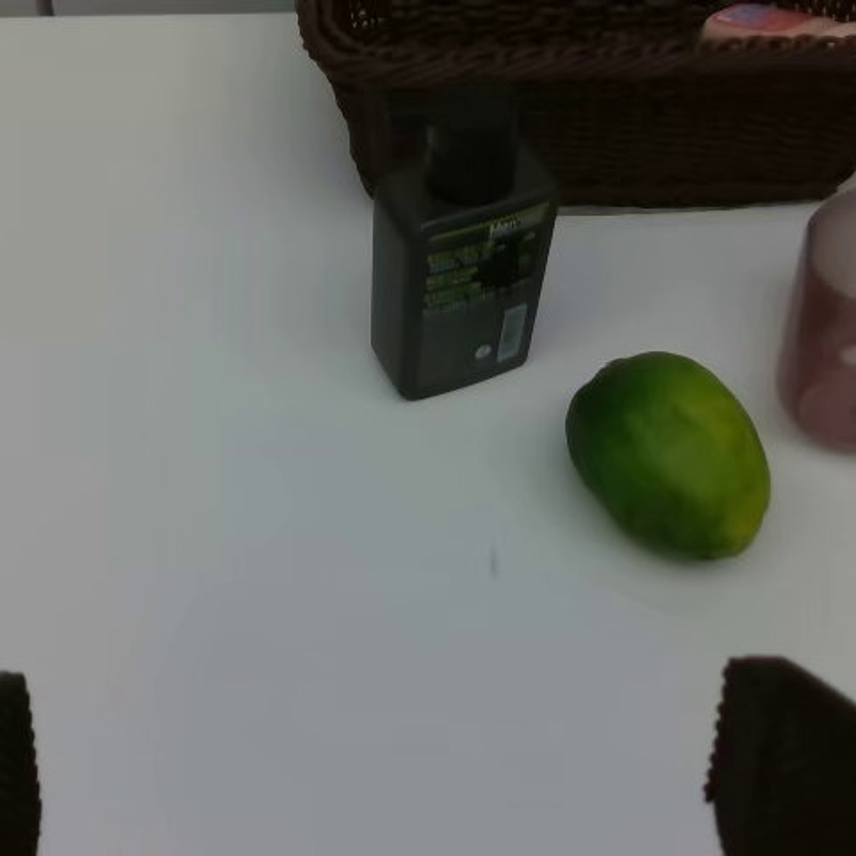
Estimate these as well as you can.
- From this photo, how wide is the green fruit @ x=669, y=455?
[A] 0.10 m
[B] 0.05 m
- [B] 0.05 m
